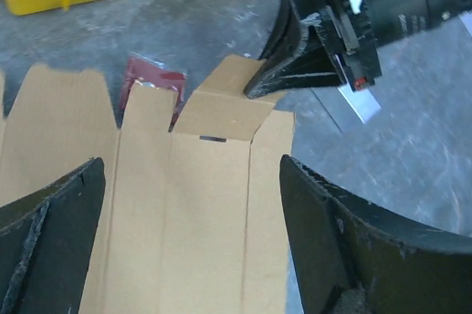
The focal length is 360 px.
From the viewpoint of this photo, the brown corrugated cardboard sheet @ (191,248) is 334 mm away.
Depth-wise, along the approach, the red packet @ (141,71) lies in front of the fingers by 198 mm.
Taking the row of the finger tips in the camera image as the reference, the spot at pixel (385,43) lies above it.
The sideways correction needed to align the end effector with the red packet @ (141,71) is 53 mm to the left.
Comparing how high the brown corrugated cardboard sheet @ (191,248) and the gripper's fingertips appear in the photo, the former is lower.
